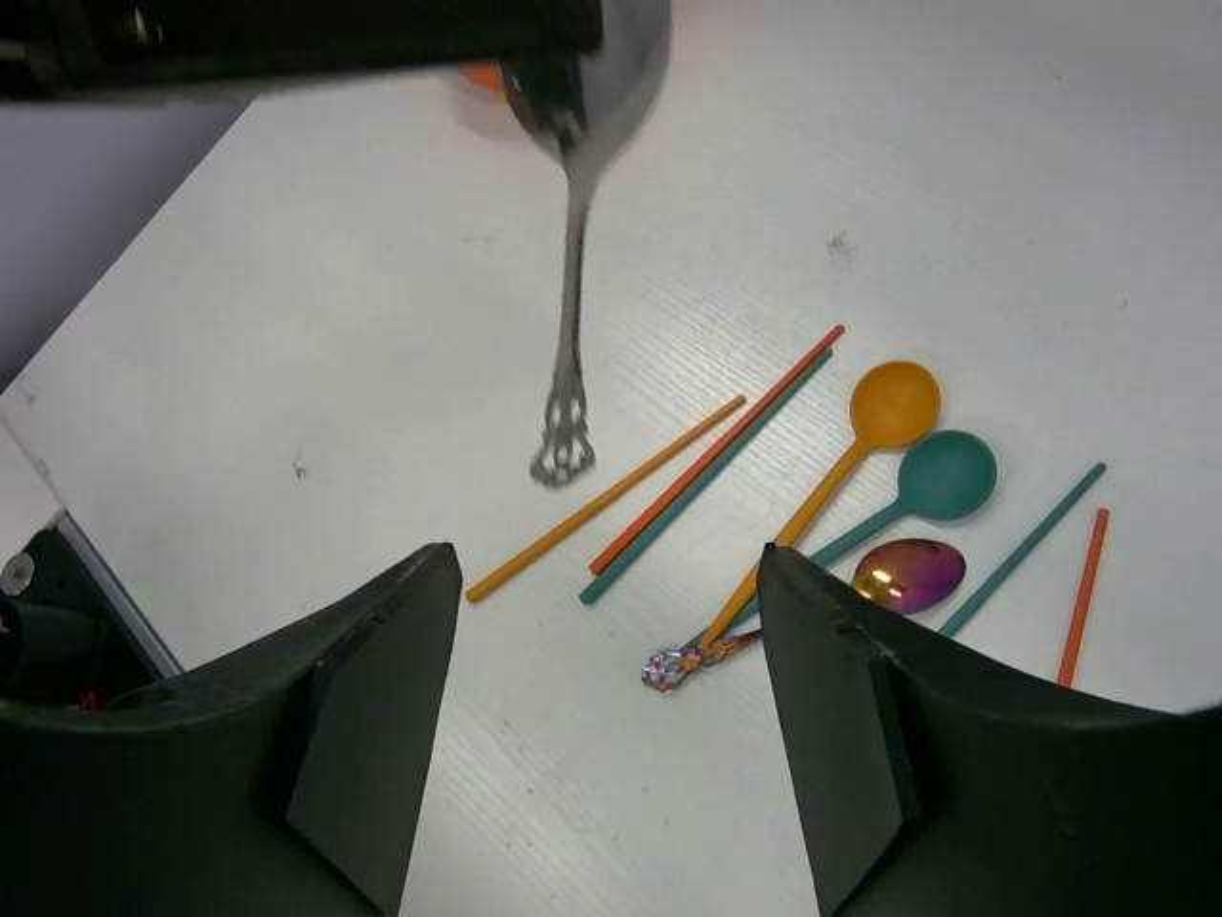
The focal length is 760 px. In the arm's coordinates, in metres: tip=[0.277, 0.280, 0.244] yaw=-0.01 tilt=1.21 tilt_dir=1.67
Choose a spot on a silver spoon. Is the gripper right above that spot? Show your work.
Silver spoon: at (579, 106)
Going straight down, the gripper lands at: (748, 656)
Gap right in the picture ~ 0.008 m, ignoring height (the point only appears left of the landing spot because of the viewpoint)
Gap up in the picture ~ 0.073 m
Picture right, in the arm's axes = (cos(yaw), sin(yaw)) = (cos(-0.01), sin(-0.01)) = (1.000, -0.010)
Picture up, in the arm's axes = (-sin(yaw), cos(yaw)) = (0.010, 1.000)
Move = gap right * picture right + gap up * picture up = 0.008 * (1.000, -0.010) + 0.073 * (0.010, 1.000) = (0.009, 0.073) m
Goal = tip + move = (0.277, 0.280) + (0.009, 0.073) = (0.286, 0.353) m
Distance to move = sqrt(0.009**2 + 0.073**2) = 0.074 m
Lined up (within 0.02 m)? 0.074 >= 0.02, so no
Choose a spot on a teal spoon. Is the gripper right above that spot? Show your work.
Teal spoon: at (948, 472)
Going straight down, the gripper lands at: (748, 656)
Gap right in the picture ~ 0.100 m
Gap up in the picture ~ 0.079 m
Picture right, in the arm's axes = (cos(yaw), sin(yaw)) = (cos(-0.01), sin(-0.01)) = (1.000, -0.010)
Picture up, in the arm's axes = (-sin(yaw), cos(yaw)) = (0.010, 1.000)
Move = gap right * picture right + gap up * picture up = 0.100 * (1.000, -0.010) + 0.079 * (0.010, 1.000) = (0.101, 0.078) m
Goal = tip + move = (0.277, 0.280) + (0.101, 0.078) = (0.378, 0.358) m
Distance to move = sqrt(0.101**2 + 0.078**2) = 0.128 m
Lined up (within 0.02 m)? 0.128 >= 0.02, so no
